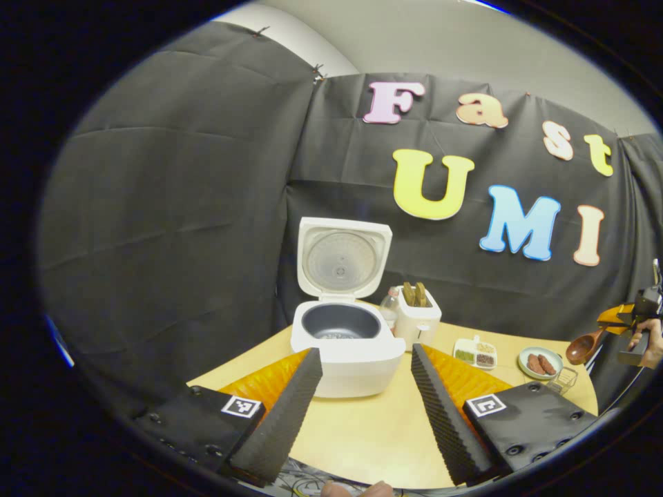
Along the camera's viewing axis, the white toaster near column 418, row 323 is 579 mm out.
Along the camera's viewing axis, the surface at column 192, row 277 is 720 mm out.
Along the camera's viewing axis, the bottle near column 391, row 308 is 630 mm out.
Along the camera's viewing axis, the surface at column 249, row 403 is 67 mm out.
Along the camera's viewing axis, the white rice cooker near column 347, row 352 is 388 mm out.
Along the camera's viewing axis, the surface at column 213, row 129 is 646 mm out.
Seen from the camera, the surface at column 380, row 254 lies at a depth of 613 mm.
